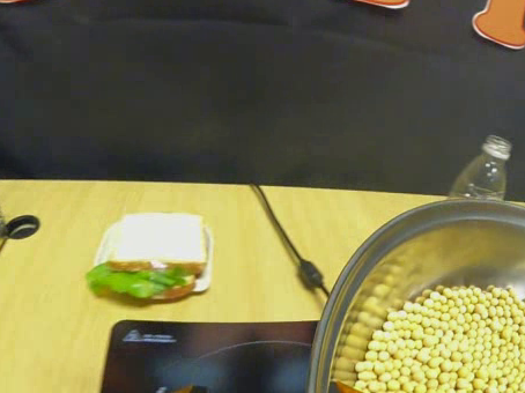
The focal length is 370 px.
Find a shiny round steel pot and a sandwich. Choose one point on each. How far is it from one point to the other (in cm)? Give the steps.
Shiny round steel pot: pixel (458, 241), depth ≈ 19.2 cm
Sandwich: pixel (155, 264), depth ≈ 35.1 cm
Difference in the image plane ≈ 21.9 cm
Depth difference = 35.1 - 19.2 = 15.9 cm
Total distance = √(difference in the image plane² + depth difference²) = √(21.9² + 15.9²) = 27.1 cm
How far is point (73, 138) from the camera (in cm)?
53.9
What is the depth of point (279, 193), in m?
0.568
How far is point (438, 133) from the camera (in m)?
0.610
